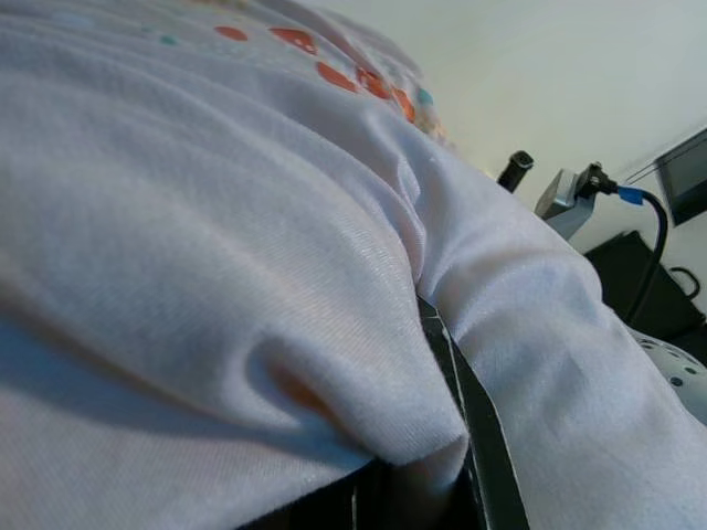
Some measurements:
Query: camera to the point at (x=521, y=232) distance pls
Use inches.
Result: 5.5 inches
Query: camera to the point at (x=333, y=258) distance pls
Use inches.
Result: 2.5 inches
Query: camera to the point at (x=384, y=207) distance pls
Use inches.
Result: 3.9 inches
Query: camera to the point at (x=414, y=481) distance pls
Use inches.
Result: 2.4 inches
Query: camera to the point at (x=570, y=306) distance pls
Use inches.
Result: 4.7 inches
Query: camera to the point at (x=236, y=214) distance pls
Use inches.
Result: 2.4 inches
